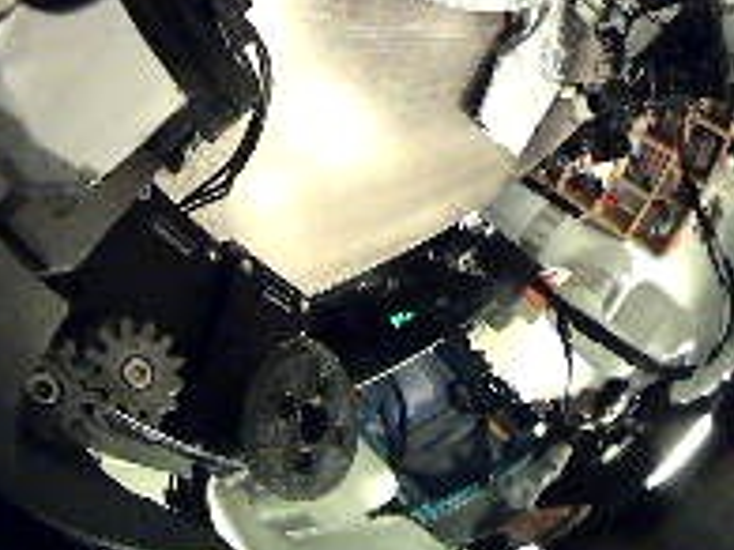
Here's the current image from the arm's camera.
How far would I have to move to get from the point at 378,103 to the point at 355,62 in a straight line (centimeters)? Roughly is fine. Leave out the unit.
4
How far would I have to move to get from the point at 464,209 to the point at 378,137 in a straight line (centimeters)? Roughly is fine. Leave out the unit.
20
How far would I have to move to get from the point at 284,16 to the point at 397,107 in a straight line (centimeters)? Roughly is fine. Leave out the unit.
10
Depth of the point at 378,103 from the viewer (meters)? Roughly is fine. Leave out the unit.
0.16
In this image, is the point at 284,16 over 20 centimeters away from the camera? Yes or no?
No.
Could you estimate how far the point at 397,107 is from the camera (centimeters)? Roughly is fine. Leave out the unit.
17
